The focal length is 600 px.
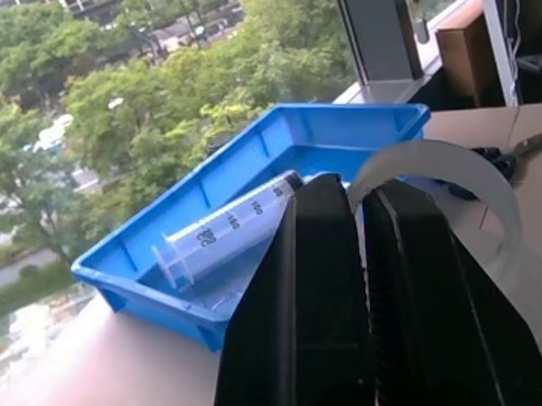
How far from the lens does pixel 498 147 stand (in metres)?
0.602

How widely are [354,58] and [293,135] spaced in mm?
516

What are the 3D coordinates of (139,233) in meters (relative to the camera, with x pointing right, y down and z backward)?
(-0.133, 0.031, -0.638)

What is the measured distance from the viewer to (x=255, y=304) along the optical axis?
6.9 centimetres

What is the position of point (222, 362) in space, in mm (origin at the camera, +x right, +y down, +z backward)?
(-5, 17, -67)

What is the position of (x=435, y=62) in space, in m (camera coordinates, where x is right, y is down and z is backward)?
(0.313, -0.263, -1.111)

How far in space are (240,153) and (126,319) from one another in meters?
0.235

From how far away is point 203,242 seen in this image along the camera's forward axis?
1.866 ft

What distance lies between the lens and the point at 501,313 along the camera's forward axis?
0.067m

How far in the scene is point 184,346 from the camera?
0.510 meters

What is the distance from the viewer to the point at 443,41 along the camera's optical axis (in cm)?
108.4

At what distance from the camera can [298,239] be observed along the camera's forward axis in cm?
7.3

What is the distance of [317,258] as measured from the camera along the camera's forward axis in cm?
7.0

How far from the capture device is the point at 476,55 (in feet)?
3.467
